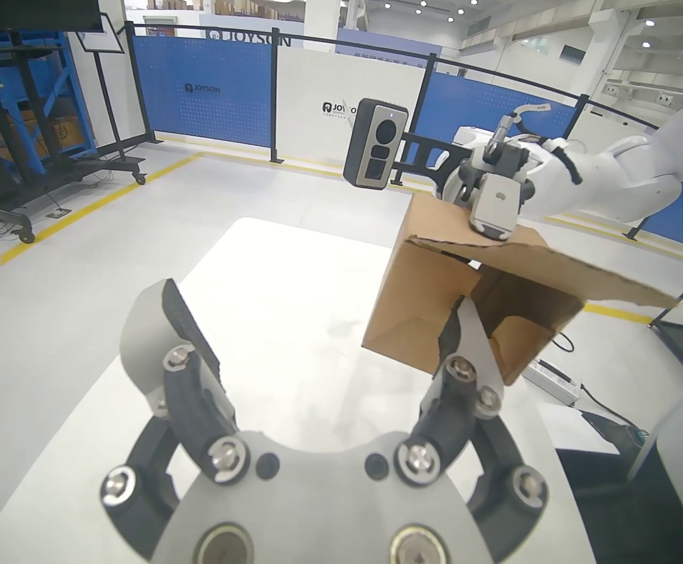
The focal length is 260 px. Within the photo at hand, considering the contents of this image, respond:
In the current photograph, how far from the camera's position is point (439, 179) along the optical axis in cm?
24.9

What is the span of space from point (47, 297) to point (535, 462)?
68.79 inches

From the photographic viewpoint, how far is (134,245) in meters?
1.449

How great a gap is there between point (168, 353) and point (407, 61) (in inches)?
126.86

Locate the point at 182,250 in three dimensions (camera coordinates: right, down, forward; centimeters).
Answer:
(-85.0, -21.5, 148.4)

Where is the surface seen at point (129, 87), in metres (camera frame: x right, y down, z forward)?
(-2.101, -2.123, 2.512)

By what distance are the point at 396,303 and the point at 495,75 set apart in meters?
3.308

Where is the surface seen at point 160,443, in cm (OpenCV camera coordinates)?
(-4.9, 4.6, 7.3)

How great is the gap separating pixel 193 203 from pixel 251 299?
1.862 m

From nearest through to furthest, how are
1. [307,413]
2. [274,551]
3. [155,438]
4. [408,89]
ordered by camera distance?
1. [274,551]
2. [155,438]
3. [307,413]
4. [408,89]

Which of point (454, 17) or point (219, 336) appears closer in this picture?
point (219, 336)

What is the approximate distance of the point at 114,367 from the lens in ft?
1.014

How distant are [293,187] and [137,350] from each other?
2564 millimetres

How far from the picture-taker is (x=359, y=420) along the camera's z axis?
314 millimetres

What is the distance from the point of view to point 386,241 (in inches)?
74.06

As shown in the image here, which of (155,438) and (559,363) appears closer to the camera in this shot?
(155,438)

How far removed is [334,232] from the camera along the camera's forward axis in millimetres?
1878

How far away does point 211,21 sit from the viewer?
2758 mm

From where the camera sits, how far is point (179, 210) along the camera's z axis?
5.996ft

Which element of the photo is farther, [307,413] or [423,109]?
[423,109]

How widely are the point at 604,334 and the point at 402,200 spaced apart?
187.1 cm

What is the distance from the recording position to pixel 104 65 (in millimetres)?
2155

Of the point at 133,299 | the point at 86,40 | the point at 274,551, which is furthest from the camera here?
the point at 86,40
